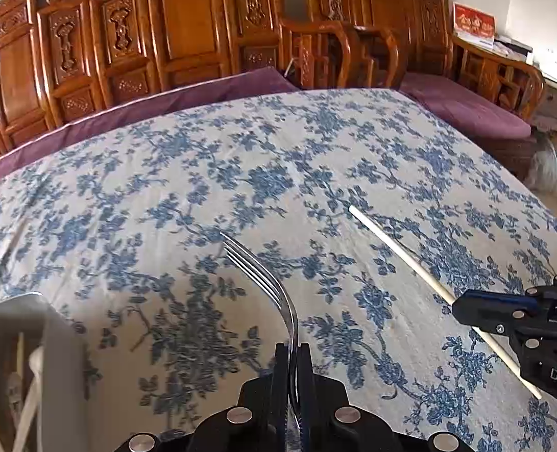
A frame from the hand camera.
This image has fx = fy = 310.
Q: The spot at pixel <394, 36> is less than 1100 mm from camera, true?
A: yes
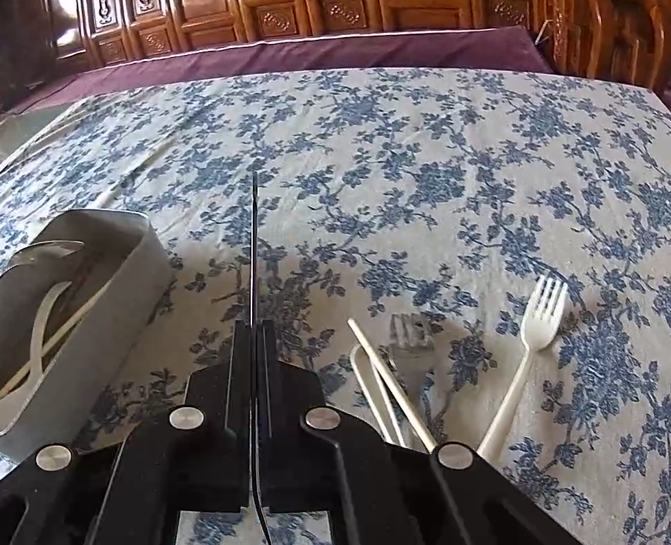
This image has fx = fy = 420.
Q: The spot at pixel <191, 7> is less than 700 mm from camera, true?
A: no
